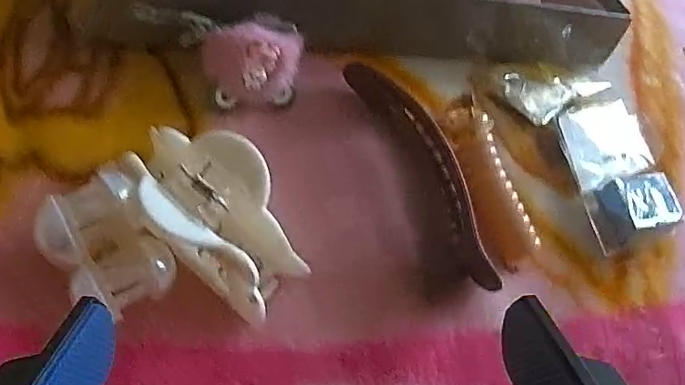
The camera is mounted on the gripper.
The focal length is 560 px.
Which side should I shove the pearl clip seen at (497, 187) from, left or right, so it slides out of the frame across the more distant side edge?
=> right
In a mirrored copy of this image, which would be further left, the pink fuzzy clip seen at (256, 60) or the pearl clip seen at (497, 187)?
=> the pearl clip
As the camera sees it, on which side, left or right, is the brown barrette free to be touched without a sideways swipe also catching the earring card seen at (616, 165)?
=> left
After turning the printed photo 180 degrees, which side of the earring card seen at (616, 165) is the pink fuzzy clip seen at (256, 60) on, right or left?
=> right
